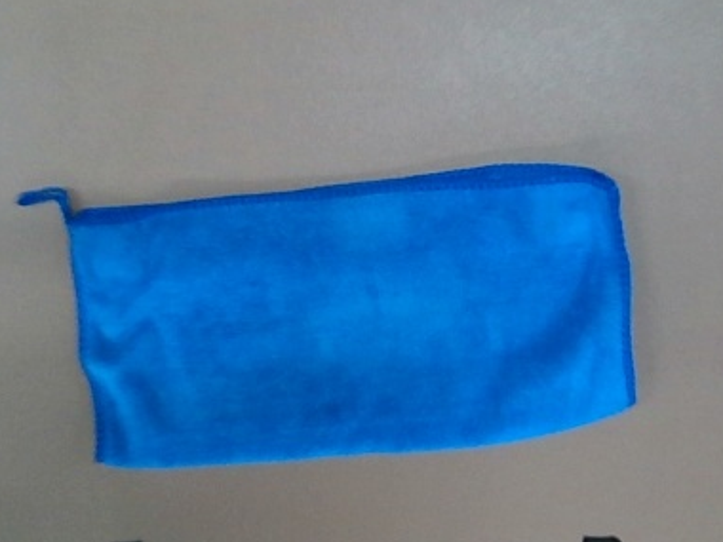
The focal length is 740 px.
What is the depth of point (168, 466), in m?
0.403
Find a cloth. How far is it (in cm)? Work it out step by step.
Position in the image: (436, 310)
Endpoints: (80, 329), (629, 300)
Size in pixels = sqrt((629 - 80)^2 + (329 - 300)^2) = 550 px
Real size ≈ 28.6 cm
Distance = focal length * real size / size in pixels = 740 * 28.6 / 550 = 38.5 cm
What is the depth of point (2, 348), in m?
0.393
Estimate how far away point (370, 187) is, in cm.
36.9
